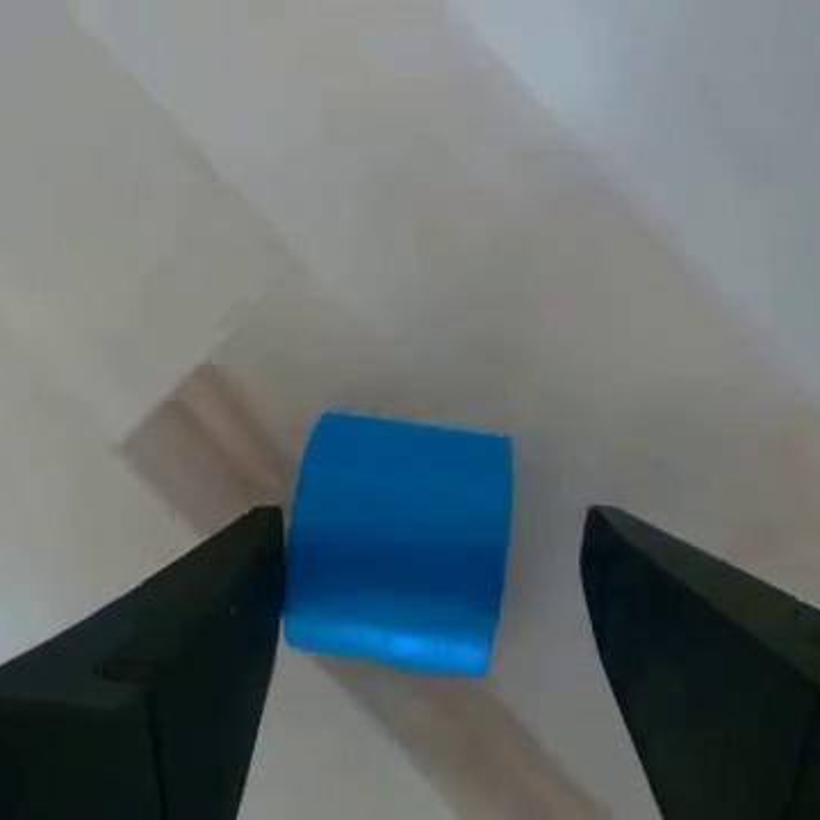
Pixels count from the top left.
Which direction and how far sideways to align the fingertips with the blue block at [399, 543]?
Answer:
0.6 cm to the left
Report the depth value at the blue block at [399, 543].
Answer:
about 9.9 cm
